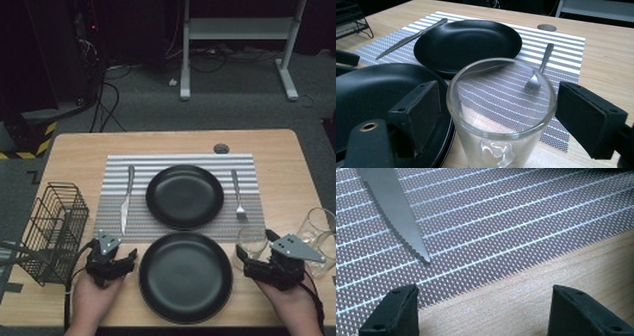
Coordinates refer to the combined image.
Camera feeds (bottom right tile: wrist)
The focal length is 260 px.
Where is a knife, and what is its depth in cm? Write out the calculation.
Location: (390, 200)
Edge pixels: (380, 213), (407, 200)
Size in the image = sqrt((407 - 380)^2 + (213 - 200)^2) = 30 px
True size: about 1.7 cm
Distance from the camera = focal length * true size / size in the image = 260 * 1.7 / 30 = 14.7 cm
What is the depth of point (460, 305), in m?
0.115
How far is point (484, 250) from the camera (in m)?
0.130
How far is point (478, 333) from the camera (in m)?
0.108
